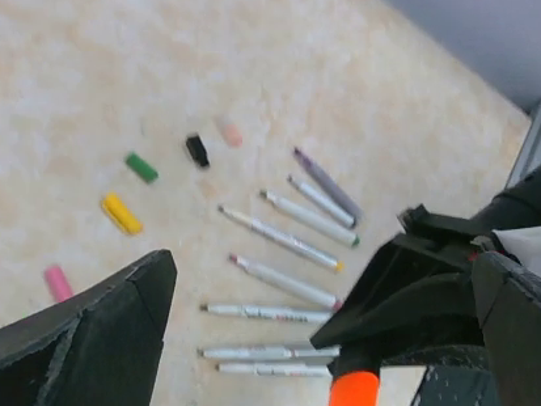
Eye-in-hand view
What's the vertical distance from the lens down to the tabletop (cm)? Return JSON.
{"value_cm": 43.6}

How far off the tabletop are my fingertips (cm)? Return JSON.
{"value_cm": 30.8}

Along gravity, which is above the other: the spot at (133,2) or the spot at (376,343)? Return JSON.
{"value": "spot at (376,343)"}

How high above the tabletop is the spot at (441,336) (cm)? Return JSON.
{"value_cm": 21.4}

